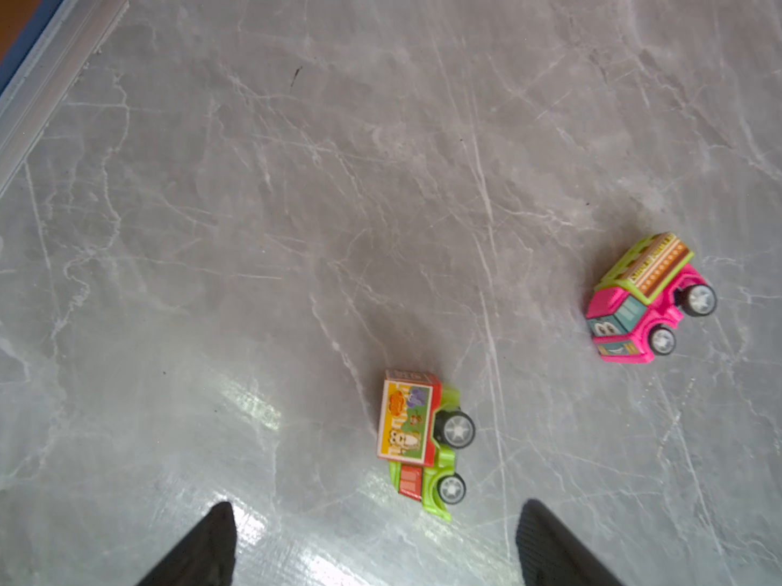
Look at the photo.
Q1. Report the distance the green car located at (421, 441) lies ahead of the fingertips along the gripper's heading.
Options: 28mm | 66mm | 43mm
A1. 43mm

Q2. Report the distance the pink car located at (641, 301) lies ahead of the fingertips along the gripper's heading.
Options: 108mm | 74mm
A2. 74mm

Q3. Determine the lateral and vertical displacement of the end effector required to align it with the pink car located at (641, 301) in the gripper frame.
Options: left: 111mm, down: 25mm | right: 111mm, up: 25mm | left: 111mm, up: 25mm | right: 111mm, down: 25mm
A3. right: 111mm, up: 25mm

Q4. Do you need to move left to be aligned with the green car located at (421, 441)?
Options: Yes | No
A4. No

